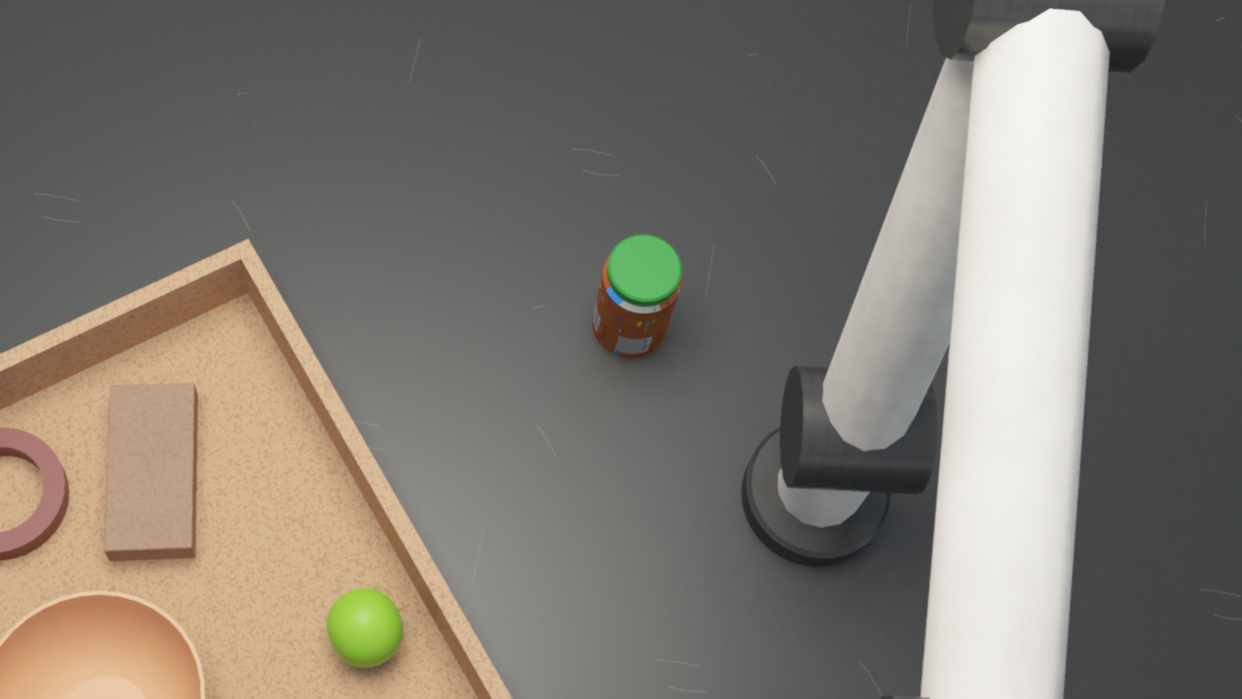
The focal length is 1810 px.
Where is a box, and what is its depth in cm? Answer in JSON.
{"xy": [152, 472], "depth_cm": 153.5}
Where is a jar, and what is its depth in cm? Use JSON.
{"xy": [637, 295], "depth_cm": 154.5}
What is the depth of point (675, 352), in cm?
166.8
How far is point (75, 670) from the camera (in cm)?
148.8
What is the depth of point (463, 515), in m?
1.586
